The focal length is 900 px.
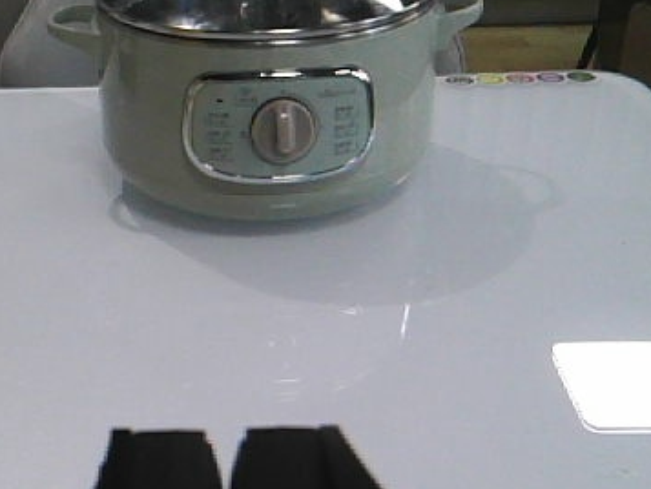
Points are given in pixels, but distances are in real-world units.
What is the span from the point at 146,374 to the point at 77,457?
6.7 cm

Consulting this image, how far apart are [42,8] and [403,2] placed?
46.8 centimetres

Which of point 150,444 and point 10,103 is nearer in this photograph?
point 150,444

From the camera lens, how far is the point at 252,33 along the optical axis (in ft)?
1.760

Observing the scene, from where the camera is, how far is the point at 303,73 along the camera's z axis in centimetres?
54.7

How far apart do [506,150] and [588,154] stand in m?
0.062

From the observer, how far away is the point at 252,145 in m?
0.555

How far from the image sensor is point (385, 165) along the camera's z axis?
609 millimetres

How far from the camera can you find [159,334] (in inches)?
20.12

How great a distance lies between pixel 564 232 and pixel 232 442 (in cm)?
30.3

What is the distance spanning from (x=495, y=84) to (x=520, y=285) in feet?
1.132

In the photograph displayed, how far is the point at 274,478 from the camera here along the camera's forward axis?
11.6cm

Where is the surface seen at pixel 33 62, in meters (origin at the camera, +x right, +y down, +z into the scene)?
(-0.298, -0.186, 0.896)

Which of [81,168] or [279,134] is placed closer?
[279,134]

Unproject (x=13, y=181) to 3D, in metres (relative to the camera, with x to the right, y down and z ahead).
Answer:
(-0.241, -0.049, 0.676)

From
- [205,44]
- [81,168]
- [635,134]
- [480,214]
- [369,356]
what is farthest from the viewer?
[635,134]

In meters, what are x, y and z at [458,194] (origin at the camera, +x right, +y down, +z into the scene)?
(0.096, -0.037, 0.675)

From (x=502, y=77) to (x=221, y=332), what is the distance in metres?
0.479

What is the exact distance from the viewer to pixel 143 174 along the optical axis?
0.604 m

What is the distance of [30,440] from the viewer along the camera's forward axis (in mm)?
434

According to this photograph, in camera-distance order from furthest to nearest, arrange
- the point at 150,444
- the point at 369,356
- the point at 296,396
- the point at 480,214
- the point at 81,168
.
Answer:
the point at 81,168 → the point at 480,214 → the point at 369,356 → the point at 296,396 → the point at 150,444

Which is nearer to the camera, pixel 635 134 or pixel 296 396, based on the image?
pixel 296 396

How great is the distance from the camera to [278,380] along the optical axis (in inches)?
18.74
